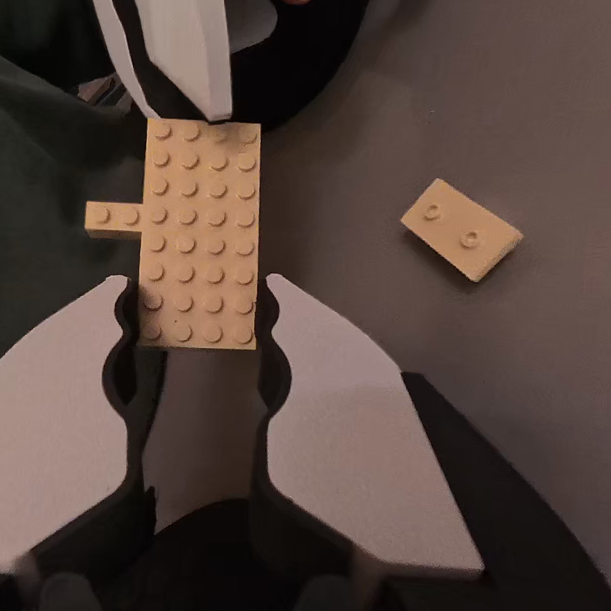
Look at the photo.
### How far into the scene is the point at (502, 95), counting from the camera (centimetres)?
17.4 cm.

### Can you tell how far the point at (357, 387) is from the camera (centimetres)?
9.4 cm.

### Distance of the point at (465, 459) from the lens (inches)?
3.3 in.

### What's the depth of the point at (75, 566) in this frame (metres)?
0.062 m.

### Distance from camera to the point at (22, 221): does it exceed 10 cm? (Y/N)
Y.

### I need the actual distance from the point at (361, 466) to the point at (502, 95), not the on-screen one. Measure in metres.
0.139 m.

